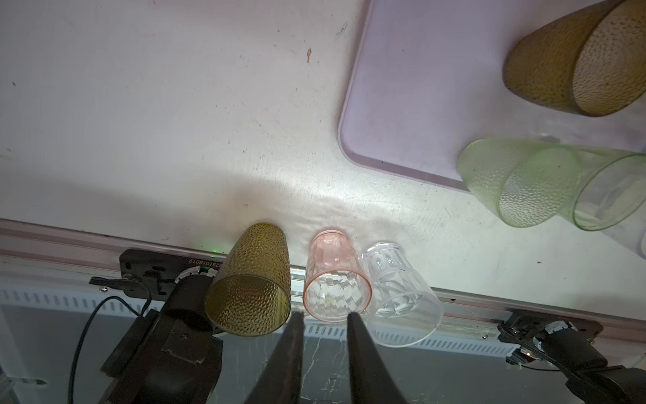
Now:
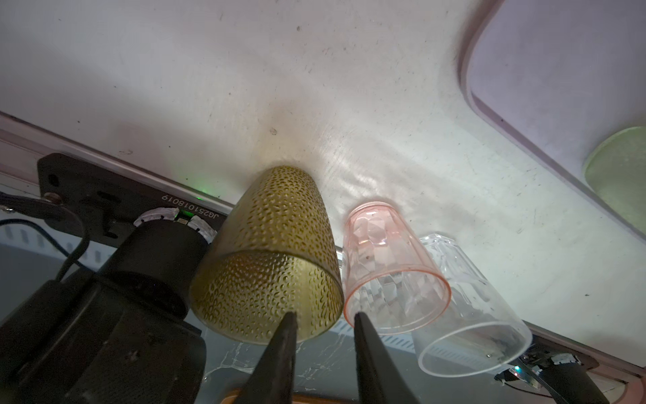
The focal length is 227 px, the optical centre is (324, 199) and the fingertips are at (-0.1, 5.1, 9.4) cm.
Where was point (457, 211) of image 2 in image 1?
[386, 223]
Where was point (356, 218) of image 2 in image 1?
[313, 245]
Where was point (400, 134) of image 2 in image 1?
[323, 186]
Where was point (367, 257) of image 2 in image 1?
[313, 268]
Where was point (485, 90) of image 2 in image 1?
[361, 148]
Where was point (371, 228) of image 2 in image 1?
[317, 249]
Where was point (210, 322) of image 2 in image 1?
[222, 326]
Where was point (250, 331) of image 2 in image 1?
[247, 330]
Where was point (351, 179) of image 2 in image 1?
[304, 220]
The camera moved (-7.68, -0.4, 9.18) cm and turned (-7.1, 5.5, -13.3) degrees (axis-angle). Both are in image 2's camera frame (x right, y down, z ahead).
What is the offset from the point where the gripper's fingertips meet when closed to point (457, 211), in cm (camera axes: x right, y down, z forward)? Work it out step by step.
In image 1: (386, 223)
Lens distortion: small
With the camera's turn undone = (386, 223) rotated by (7.1, -5.5, 13.3) degrees = (359, 206)
Shift in x = 359 - 457 = -98 px
Pixels from centre = 359 - 324 = 35 px
Depth = (focal length × move right - pixels from centre × move ahead) / shift = (227 × (-7.68) - 35 × 9.18) / (-98) = (-1743.36 - 321.3) / (-98) = -2064.66 / (-98) = 21.1 cm
Right of the camera = (x - centre x) × depth / focal length = (457 - 324) × 21.1 / 227 = 12.4 cm
Down from the camera = (y - centre y) × depth / focal length = (211 - 199) × 21.1 / 227 = 1.1 cm
From the fingertips = (right, down, depth) - fingertips = (12.4, 1.1, 21.1) - (-0.1, 5.1, 9.4) = (12.5, -4.0, 11.7) cm
If I closed now, would that point be between the fingertips? no
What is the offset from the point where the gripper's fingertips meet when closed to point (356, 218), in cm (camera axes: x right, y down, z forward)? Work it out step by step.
In image 1: (313, 245)
Lens distortion: small
With the camera's turn undone = (313, 245) rotated by (7.1, -5.5, 13.3) degrees = (284, 211)
Shift in x = 284 - 356 = -72 px
Pixels from centre = 284 - 324 = -40 px
Depth = (focal length × move right - pixels from centre × move ahead) / shift = (227 × (-7.68) - (-40) × 9.18) / (-72) = (-1743.36 - (-367.2)) / (-72) = -1376.16 / (-72) = 19.1 cm
Right of the camera = (x - centre x) × depth / focal length = (356 - 324) × 19.1 / 227 = 2.7 cm
Down from the camera = (y - centre y) × depth / focal length = (218 - 199) × 19.1 / 227 = 1.6 cm
From the fingertips = (right, down, depth) - fingertips = (2.7, 1.6, 19.1) - (-0.1, 5.1, 9.4) = (2.8, -3.5, 9.7) cm
If I closed now, would that point be between the fingertips? no
